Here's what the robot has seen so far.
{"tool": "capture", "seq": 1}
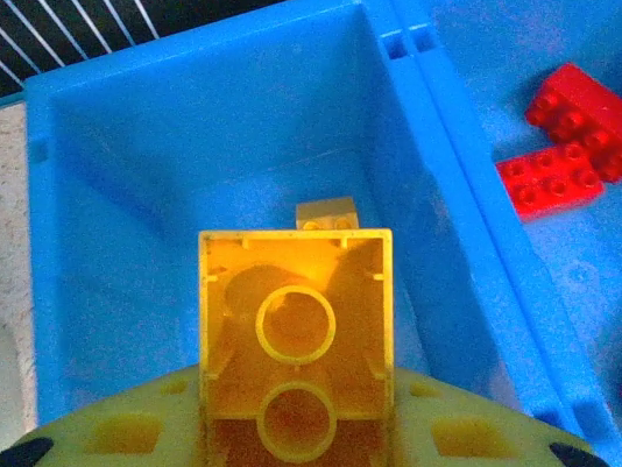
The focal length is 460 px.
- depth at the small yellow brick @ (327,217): 0.24 m
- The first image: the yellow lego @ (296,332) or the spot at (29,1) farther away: the spot at (29,1)
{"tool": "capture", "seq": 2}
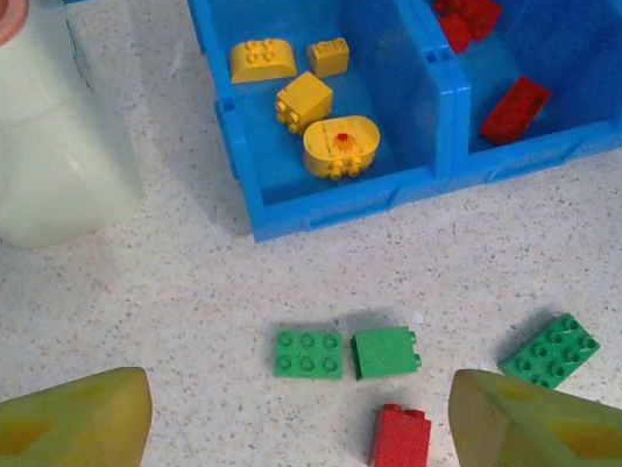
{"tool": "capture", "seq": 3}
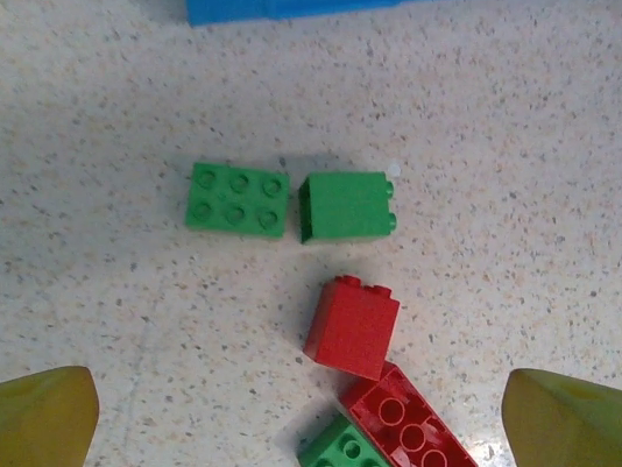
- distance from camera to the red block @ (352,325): 0.21 m
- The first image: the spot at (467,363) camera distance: 0.17 m
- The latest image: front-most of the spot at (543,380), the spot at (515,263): the spot at (543,380)
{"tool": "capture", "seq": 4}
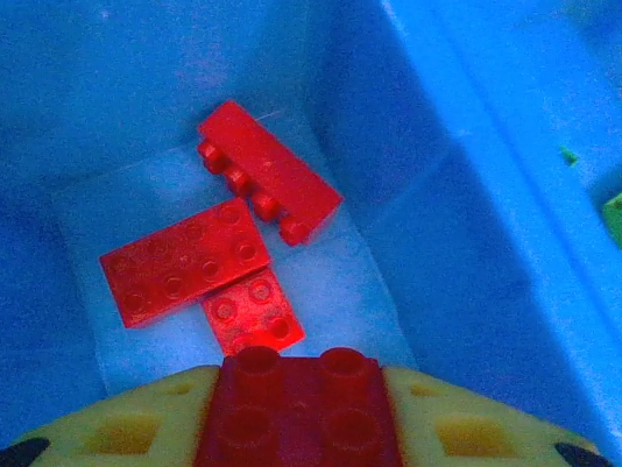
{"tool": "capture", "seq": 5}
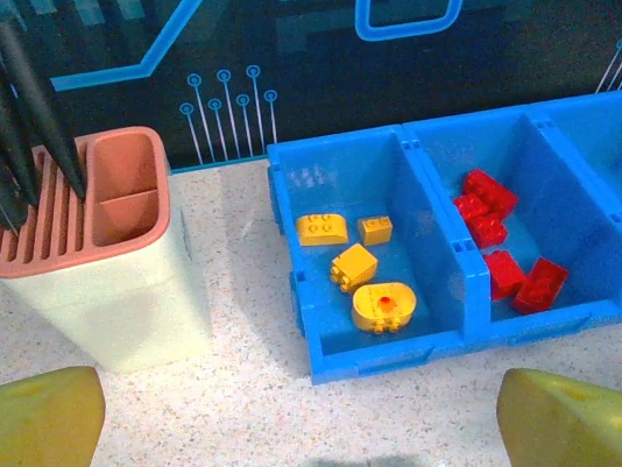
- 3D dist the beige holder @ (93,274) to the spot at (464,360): 0.35 m
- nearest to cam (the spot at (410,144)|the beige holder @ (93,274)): the beige holder @ (93,274)
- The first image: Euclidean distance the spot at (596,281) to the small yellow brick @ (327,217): 0.14 m
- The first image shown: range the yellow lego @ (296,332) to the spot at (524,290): 0.08 m
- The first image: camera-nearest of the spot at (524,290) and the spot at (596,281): the spot at (524,290)
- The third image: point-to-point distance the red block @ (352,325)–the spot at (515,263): 0.11 m
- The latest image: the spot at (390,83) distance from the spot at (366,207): 0.18 m
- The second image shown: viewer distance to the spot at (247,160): 0.30 m
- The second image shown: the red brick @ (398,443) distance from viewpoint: 0.30 m
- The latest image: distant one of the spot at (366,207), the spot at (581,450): the spot at (366,207)
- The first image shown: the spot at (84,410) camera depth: 0.07 m
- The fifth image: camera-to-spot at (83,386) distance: 0.09 m
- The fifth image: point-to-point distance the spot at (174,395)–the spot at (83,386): 0.39 m
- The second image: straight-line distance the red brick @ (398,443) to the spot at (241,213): 0.21 m
